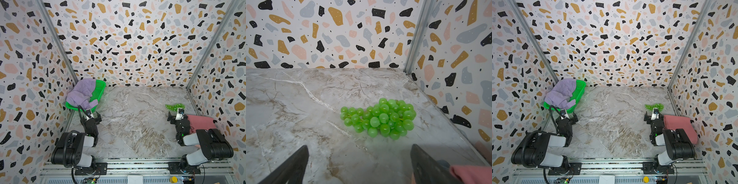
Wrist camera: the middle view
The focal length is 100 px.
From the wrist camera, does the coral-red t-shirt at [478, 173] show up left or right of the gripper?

right

